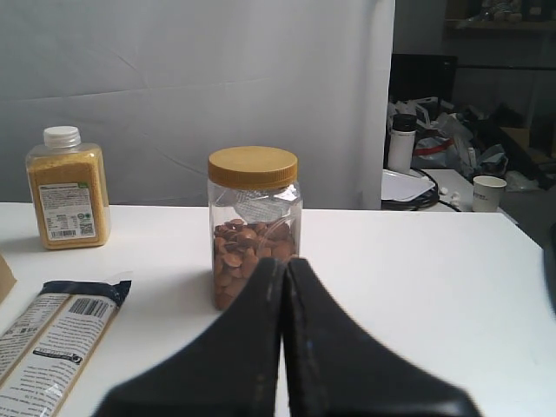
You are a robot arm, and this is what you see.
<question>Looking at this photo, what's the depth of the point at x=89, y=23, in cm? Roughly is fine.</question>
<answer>85cm</answer>
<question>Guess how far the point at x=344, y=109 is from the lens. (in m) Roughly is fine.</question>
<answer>0.91m</answer>
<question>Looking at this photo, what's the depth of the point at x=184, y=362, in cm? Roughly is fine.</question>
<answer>6cm</answer>
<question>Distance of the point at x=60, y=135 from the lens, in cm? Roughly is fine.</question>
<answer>54cm</answer>
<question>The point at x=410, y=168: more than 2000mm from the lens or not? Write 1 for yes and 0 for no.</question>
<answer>0</answer>
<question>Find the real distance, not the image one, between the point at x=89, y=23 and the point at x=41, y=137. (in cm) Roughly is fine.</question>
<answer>26cm</answer>
